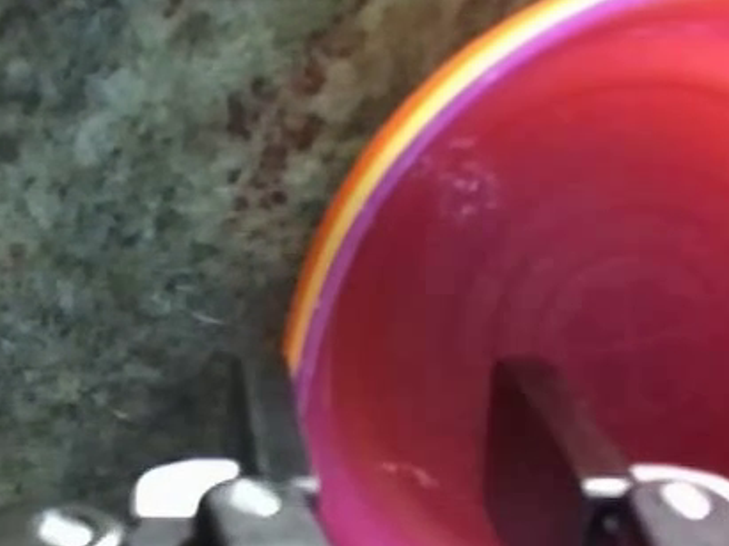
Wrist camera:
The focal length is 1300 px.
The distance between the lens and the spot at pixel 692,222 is 210 millimeters.
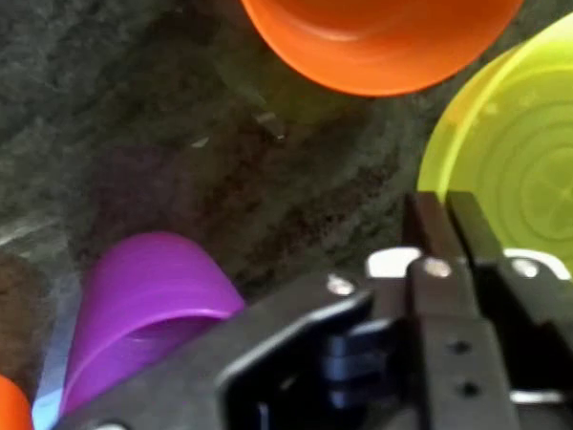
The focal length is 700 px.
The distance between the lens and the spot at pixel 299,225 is 323 millimeters.
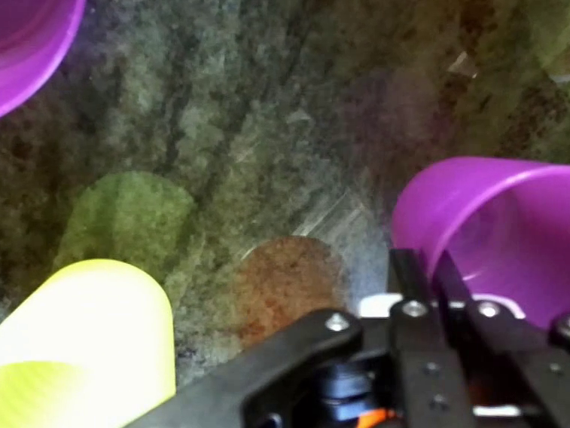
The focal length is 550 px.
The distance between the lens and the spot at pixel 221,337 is 264 millimeters.
